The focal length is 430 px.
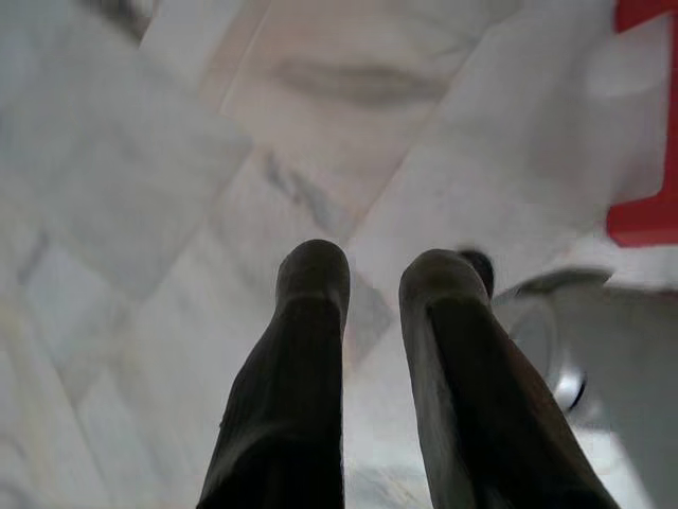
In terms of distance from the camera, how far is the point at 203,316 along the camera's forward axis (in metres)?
0.678

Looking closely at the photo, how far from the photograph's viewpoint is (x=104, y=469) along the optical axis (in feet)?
2.366

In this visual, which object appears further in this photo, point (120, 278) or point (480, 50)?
point (120, 278)

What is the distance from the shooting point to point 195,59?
0.649m

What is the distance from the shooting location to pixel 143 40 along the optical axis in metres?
0.660

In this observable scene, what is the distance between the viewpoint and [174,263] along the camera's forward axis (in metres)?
0.675

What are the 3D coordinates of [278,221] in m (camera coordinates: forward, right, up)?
(0.652, -0.098, 0.051)

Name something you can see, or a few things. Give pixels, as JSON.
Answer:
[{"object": "red stool", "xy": [647, 216]}]

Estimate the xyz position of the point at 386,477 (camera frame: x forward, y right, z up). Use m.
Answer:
(0.666, 0.067, -0.345)

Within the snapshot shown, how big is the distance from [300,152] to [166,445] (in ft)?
1.714

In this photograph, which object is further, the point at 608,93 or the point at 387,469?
the point at 387,469

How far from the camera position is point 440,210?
24.59 inches

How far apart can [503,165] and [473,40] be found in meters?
0.181

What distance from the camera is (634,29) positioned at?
583 millimetres

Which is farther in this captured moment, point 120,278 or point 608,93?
point 120,278

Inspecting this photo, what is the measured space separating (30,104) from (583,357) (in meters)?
0.898

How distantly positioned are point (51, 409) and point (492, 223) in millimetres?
774

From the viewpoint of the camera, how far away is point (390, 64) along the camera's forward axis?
617 millimetres
